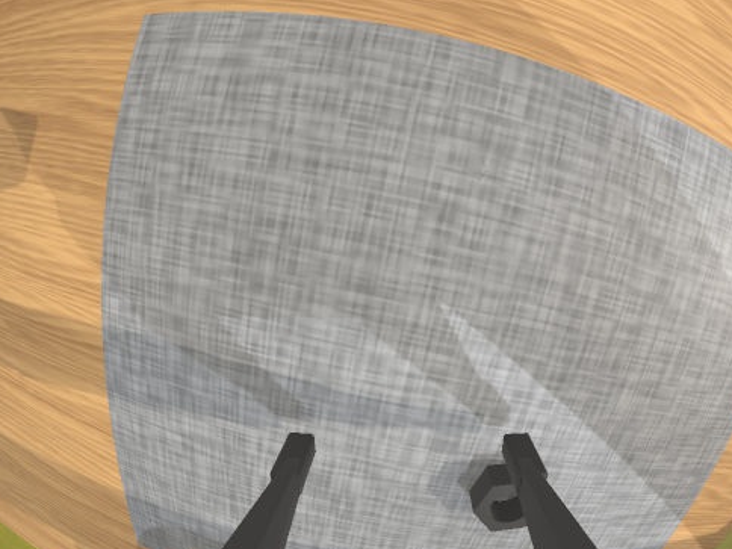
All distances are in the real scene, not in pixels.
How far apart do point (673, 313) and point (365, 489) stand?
142 millimetres

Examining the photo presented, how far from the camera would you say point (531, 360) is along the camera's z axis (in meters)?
0.13

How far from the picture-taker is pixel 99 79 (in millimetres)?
130

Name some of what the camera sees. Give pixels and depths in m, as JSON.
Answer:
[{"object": "nut", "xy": [501, 510], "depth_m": 0.141}]

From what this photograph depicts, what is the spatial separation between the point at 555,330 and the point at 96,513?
0.26 meters

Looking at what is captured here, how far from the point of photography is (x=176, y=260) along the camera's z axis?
0.14 m

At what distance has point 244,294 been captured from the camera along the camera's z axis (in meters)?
0.14

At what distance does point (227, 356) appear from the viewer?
0.478 feet

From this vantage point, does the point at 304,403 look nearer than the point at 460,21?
No

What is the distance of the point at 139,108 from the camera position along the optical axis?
131mm

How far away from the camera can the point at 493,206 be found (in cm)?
12.6

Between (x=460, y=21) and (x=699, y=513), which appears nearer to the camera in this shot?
(x=460, y=21)

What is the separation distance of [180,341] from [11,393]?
143 millimetres

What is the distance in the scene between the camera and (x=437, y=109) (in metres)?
0.12

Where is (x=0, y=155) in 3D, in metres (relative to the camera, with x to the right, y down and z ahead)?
(-0.182, -0.062, 0.141)

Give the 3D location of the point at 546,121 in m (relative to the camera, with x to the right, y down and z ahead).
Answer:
(0.057, -0.051, 0.118)

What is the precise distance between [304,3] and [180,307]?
116 millimetres
